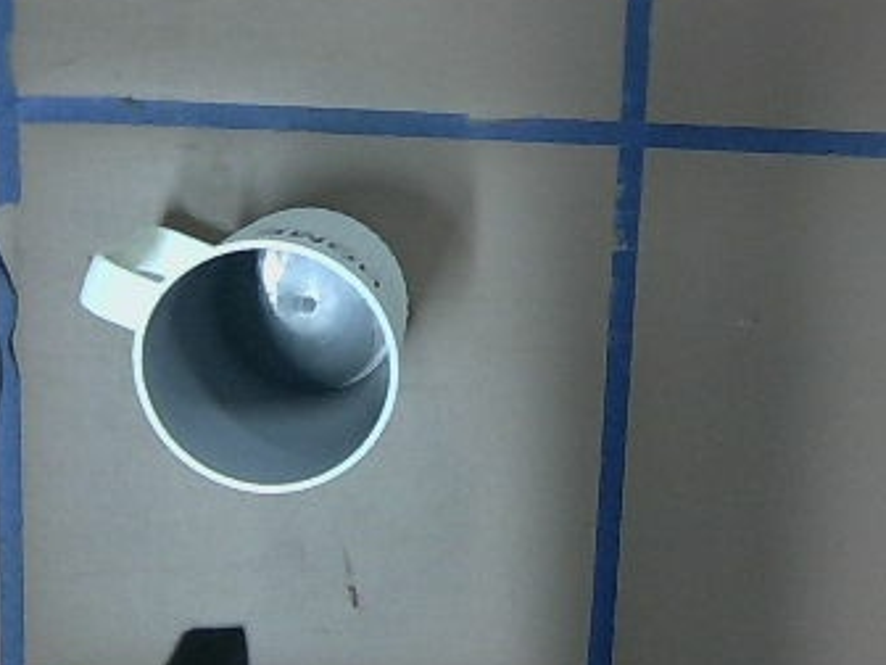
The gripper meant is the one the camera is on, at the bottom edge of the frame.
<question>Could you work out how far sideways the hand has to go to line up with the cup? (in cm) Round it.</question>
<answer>11 to the left</answer>
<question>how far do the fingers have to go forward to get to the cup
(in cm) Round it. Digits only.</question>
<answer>32</answer>
